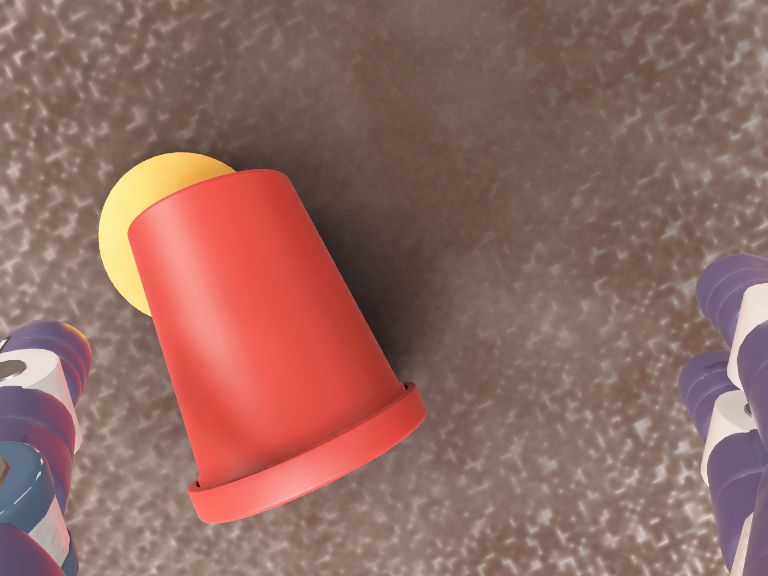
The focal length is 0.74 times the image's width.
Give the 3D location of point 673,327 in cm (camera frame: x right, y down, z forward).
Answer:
(9.9, 1.3, 19.5)

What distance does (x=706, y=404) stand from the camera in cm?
11.6

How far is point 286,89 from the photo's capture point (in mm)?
187

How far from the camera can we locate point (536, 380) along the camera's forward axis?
19.7 cm

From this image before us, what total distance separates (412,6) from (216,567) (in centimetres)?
20.3

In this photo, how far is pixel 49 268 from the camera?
192 millimetres

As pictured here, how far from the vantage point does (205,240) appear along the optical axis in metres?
0.141

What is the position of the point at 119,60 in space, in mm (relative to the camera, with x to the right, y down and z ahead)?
(-86, -74, 185)

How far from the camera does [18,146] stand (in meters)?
0.188

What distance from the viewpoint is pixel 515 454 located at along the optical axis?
0.200 metres

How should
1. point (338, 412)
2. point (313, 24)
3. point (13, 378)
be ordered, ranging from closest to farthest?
1. point (13, 378)
2. point (338, 412)
3. point (313, 24)

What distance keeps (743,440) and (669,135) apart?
0.122 meters

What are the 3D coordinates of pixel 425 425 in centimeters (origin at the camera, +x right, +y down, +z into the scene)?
(1.4, 4.8, 19.8)

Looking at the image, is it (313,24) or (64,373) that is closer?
(64,373)

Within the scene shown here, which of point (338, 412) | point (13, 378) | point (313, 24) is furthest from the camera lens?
point (313, 24)

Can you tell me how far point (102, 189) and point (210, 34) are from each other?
0.203ft

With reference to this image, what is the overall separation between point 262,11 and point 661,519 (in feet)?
0.721

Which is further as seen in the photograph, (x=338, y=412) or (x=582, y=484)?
(x=582, y=484)

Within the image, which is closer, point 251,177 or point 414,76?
point 251,177

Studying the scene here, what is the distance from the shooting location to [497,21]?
0.606ft

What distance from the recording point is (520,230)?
0.628 feet

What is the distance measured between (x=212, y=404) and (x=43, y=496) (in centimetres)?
6.1

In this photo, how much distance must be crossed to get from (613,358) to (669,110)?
8.4cm
